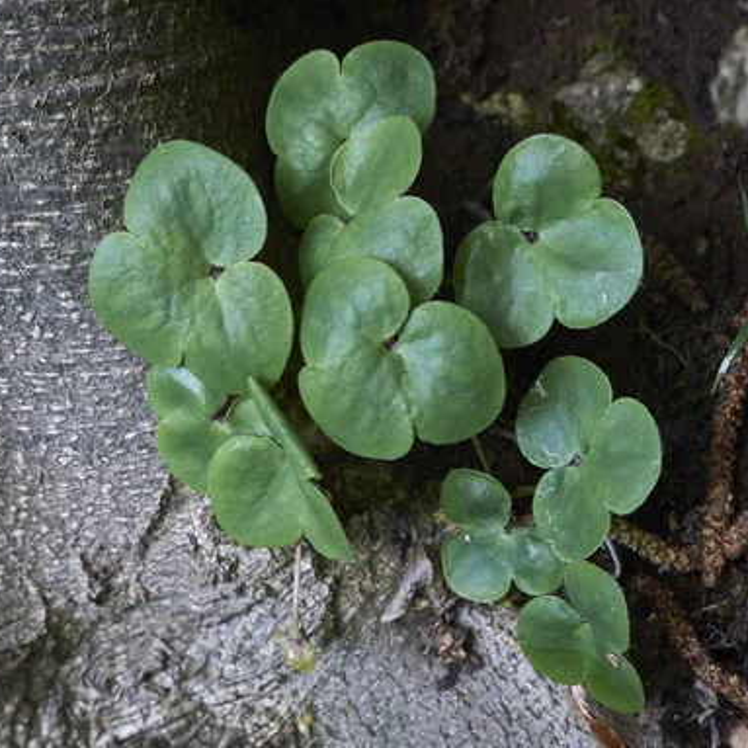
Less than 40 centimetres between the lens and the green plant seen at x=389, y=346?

yes

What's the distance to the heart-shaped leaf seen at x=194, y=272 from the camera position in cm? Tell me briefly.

About 27.5 centimetres.

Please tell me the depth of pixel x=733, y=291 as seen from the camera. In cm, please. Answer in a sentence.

Pixel x=733, y=291 sits about 31.1 centimetres away.

